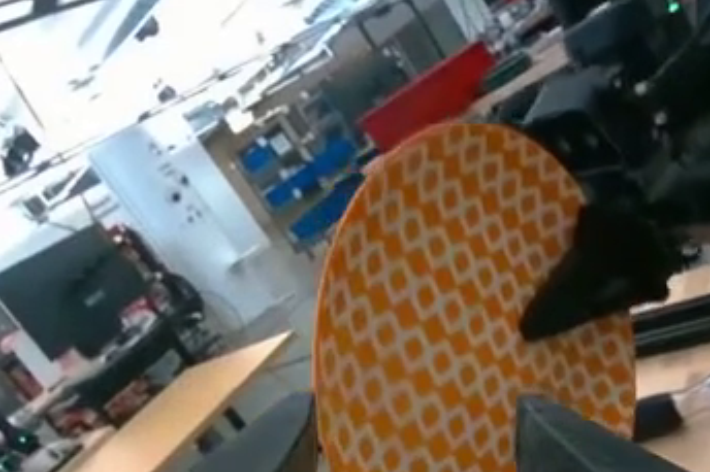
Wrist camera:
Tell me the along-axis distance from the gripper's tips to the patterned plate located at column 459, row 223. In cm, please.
18.8 centimetres
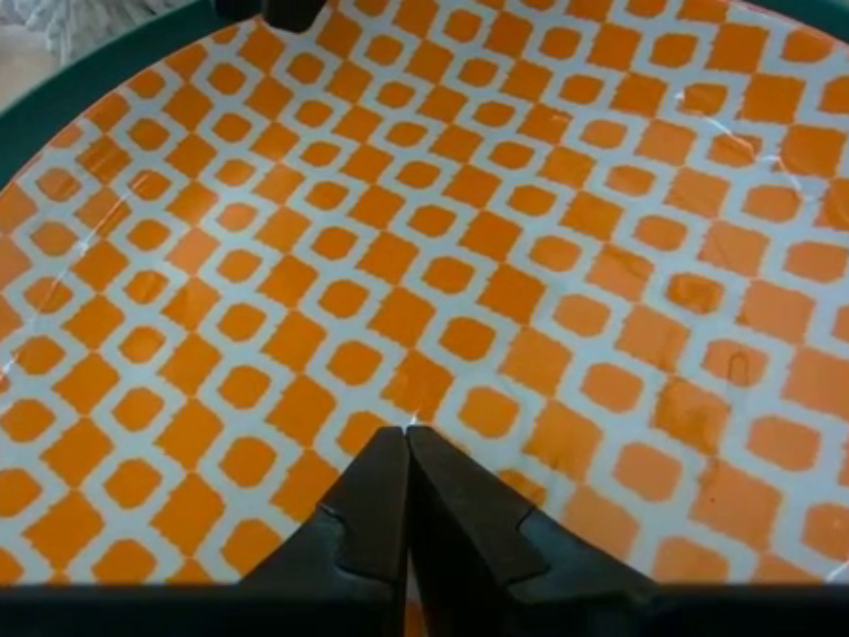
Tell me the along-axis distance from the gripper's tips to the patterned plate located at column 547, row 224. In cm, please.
5.0 centimetres
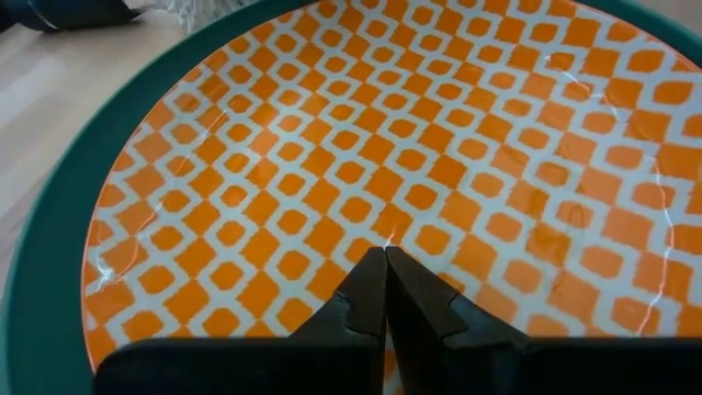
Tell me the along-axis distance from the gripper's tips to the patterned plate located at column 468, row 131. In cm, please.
5.0 centimetres
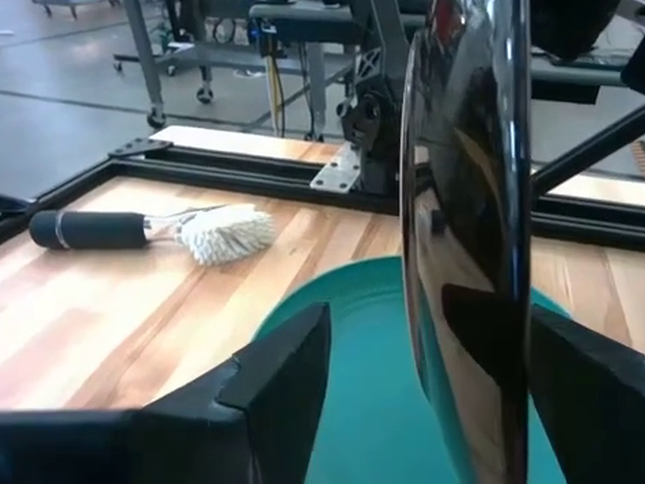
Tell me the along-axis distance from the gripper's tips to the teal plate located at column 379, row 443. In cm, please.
12.3 centimetres
